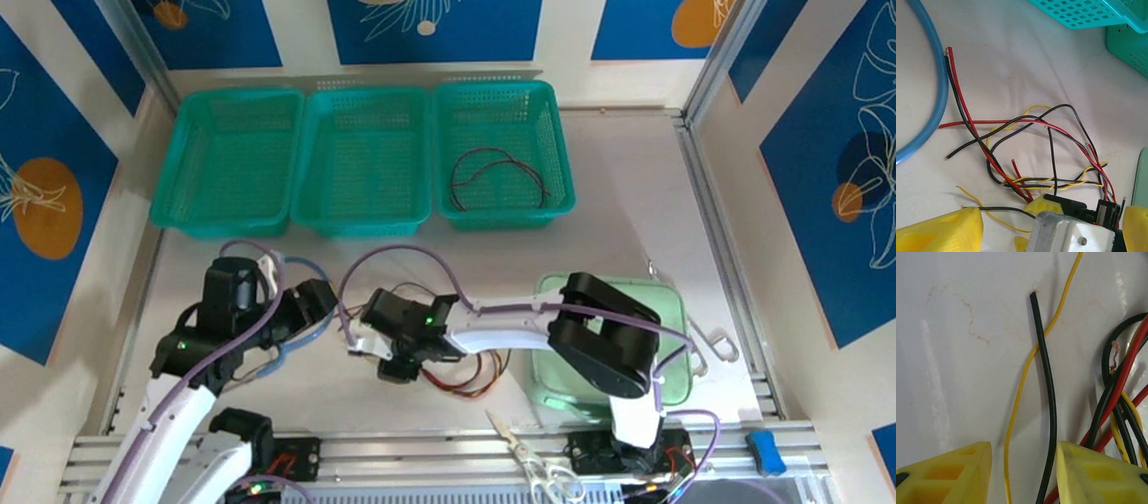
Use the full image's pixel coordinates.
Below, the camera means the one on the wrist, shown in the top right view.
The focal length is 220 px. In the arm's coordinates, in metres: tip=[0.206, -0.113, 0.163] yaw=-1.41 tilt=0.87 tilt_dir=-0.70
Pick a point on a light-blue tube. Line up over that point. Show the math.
Light-blue tube: at (942, 74)
Spot straight below the gripper: (944, 182)
Error right in the image ≈ -0.006 m
Error up in the image ≈ 0.100 m
Image right, in the arm's axes = (cos(yaw), sin(yaw)) = (cos(-1.41), sin(-1.41)) = (0.160, -0.987)
Image up, in the arm's axes = (-sin(yaw), cos(yaw)) = (0.987, 0.160)
Move = error right * image right + error up * image up = -0.006 * (0.160, -0.987) + 0.100 * (0.987, 0.160) = (0.098, 0.022) m
Goal = tip + move = (0.206, -0.113) + (0.098, 0.022) = (0.304, -0.091) m
Length of the move = sqrt(0.098^2 + 0.022^2) = 0.100 m
Lined up to begin with (within 0.02 m)? 0.100 >= 0.02, so no
